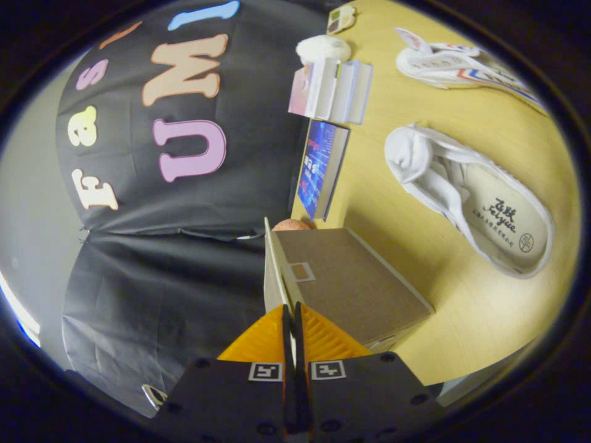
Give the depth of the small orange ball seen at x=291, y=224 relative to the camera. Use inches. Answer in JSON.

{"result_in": 23.0}

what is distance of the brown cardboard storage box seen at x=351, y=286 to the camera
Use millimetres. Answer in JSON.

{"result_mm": 221}

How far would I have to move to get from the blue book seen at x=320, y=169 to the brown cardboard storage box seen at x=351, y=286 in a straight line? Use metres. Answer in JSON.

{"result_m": 0.329}

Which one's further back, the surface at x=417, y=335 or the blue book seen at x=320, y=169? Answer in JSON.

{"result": "blue book seen at x=320, y=169"}

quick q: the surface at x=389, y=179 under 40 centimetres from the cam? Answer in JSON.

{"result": true}

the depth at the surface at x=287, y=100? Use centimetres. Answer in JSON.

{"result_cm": 62.7}

